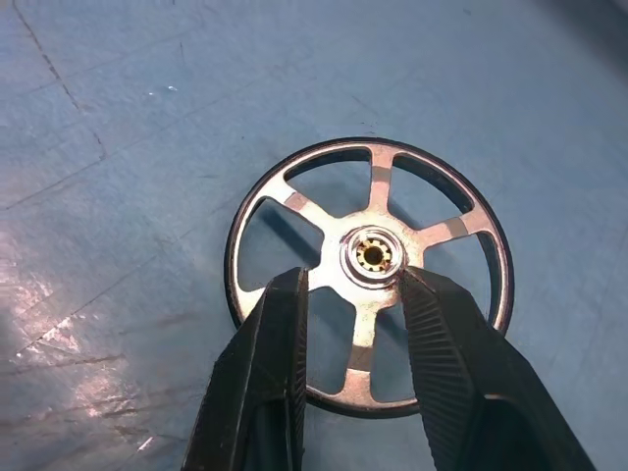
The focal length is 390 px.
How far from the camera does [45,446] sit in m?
0.094

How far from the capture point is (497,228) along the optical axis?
105 millimetres

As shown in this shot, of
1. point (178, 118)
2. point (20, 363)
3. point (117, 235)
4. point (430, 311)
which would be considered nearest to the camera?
point (430, 311)

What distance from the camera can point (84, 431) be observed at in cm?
9.8

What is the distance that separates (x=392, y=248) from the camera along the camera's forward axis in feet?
0.338

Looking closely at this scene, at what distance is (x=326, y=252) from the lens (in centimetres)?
10.4

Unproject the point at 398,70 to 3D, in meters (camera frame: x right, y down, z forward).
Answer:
(0.050, -0.092, 0.214)

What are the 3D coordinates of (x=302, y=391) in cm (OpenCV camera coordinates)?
(-0.1, 3.0, 7.4)

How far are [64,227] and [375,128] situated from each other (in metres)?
0.138

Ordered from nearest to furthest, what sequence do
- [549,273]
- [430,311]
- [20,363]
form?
[430,311] < [20,363] < [549,273]

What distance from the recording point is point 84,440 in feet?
0.319

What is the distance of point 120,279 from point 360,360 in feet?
0.247

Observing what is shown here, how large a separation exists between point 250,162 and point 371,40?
11.9 centimetres

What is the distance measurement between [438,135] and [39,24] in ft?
0.595

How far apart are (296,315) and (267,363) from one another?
0.043ft

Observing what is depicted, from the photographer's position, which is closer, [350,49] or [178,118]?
[178,118]

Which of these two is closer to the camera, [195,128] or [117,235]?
[117,235]

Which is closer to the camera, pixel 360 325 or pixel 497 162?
pixel 360 325

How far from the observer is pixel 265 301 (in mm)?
79

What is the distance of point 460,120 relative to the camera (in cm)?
21.6

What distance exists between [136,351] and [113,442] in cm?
2.3

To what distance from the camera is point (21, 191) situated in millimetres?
116

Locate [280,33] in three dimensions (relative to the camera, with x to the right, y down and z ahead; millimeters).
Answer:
(-15, -100, 190)
